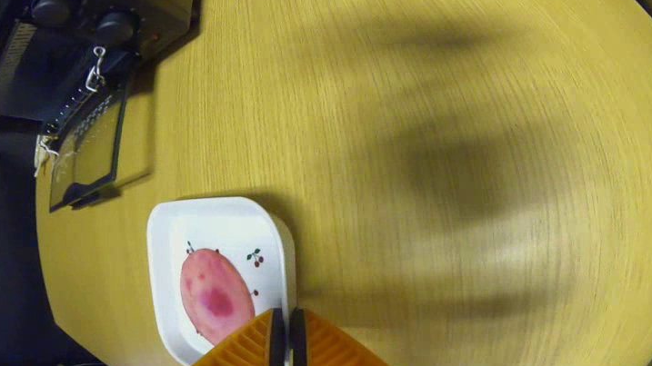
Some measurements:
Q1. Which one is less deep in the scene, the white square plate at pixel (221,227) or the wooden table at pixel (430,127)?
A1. wooden table

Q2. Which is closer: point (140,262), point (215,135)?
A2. point (215,135)

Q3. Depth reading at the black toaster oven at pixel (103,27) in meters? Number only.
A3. 0.151

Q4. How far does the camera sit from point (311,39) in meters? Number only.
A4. 0.177

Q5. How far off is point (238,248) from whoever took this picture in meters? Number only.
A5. 0.177

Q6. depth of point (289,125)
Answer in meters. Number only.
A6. 0.180

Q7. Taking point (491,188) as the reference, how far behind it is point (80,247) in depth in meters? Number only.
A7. 0.186

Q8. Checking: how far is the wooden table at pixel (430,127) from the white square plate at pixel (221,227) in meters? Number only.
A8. 0.145

